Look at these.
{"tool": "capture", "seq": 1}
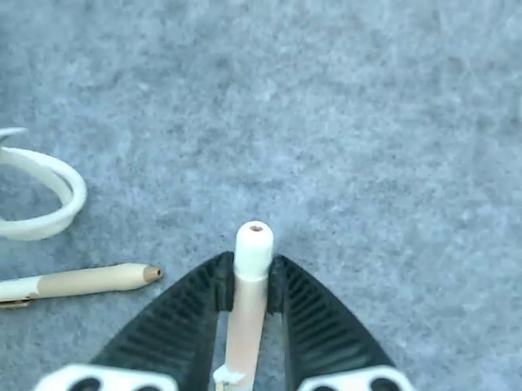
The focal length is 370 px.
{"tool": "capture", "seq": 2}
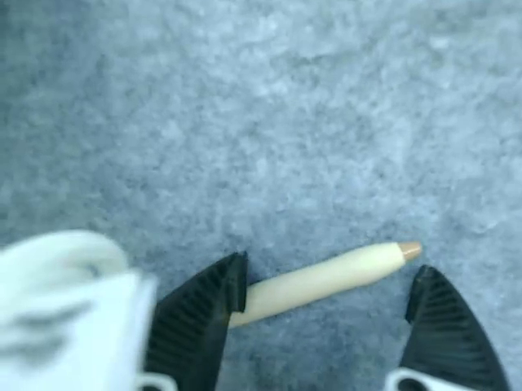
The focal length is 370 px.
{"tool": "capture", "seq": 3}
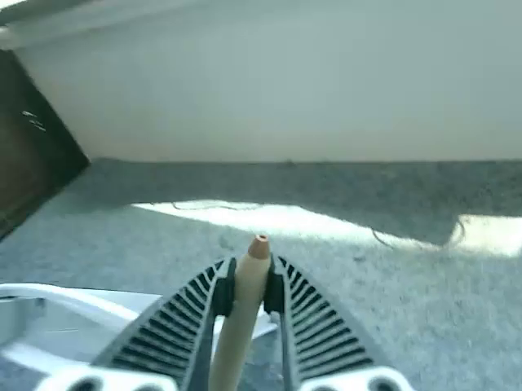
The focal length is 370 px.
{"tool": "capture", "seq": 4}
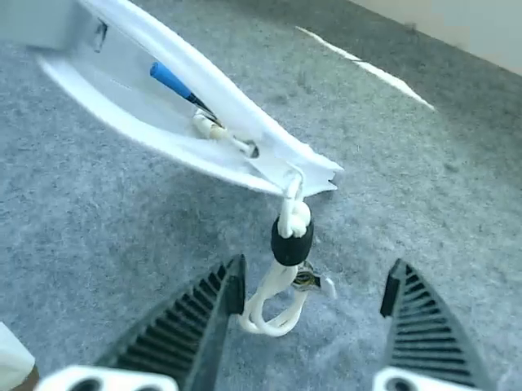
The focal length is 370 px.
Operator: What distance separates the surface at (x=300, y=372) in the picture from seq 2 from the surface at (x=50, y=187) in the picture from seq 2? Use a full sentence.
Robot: As the crow flies, the surface at (x=300, y=372) in the picture from seq 2 to the surface at (x=50, y=187) in the picture from seq 2 is 10.2 cm.
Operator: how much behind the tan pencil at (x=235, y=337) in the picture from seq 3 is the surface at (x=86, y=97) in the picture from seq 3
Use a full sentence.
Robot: The distance from the camera to the surface at (x=86, y=97) in the picture from seq 3 exceeds that to the tan pencil at (x=235, y=337) in the picture from seq 3 by 54.0 cm.
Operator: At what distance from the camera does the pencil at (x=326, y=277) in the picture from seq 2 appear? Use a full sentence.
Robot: Measured from the camera, the pencil at (x=326, y=277) in the picture from seq 2 is 11.1 cm away.
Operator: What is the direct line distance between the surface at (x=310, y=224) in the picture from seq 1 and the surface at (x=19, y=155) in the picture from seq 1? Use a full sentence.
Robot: The direct distance between the surface at (x=310, y=224) in the picture from seq 1 and the surface at (x=19, y=155) in the picture from seq 1 works out to 14.9 cm.
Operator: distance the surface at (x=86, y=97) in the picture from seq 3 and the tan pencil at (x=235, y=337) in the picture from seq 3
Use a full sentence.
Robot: Measured point to point, the surface at (x=86, y=97) in the picture from seq 3 and the tan pencil at (x=235, y=337) in the picture from seq 3 are 66.9 cm apart.
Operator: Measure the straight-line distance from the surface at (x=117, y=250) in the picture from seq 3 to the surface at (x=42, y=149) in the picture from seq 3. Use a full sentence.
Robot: The surface at (x=42, y=149) in the picture from seq 3 lies at a distance from the surface at (x=117, y=250) in the picture from seq 3 of about 35.6 cm.
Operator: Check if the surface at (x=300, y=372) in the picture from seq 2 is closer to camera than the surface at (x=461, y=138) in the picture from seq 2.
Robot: No
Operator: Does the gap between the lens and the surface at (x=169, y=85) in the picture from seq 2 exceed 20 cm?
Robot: No
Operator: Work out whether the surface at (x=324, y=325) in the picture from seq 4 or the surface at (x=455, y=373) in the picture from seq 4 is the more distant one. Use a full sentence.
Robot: Between the surface at (x=324, y=325) in the picture from seq 4 and the surface at (x=455, y=373) in the picture from seq 4, the greater distance from the camera belongs to the surface at (x=324, y=325) in the picture from seq 4.
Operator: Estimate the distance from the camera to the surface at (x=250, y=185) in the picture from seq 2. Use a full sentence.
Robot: Measured from the camera, the surface at (x=250, y=185) in the picture from seq 2 is 10.7 cm away.
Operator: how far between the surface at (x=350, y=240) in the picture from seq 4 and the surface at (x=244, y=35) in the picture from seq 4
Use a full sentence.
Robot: The direct distance between the surface at (x=350, y=240) in the picture from seq 4 and the surface at (x=244, y=35) in the picture from seq 4 works out to 29.3 cm.
